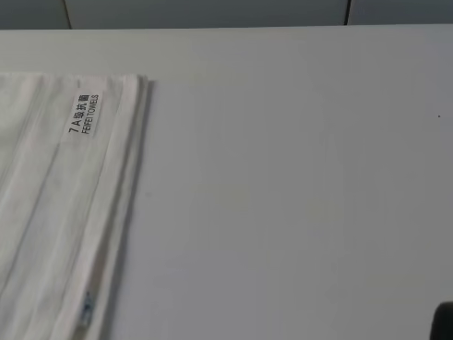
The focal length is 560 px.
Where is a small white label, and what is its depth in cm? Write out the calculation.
Position in the image: (81, 125)
Edges: (70, 113), (97, 120)
Size in the image = sqrt((97 - 70)**2 + (120 - 113)**2) = 28 px
Actual size ~ 2.9 cm
Distance from the camera = focal length * actual size / size in the image = 560 * 2.9 / 28 = 58.0 cm
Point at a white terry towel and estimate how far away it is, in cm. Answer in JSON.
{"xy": [16, 163], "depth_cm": 51.7}
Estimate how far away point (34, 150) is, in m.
0.526
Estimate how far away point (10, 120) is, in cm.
55.3
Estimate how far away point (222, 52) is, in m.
0.612
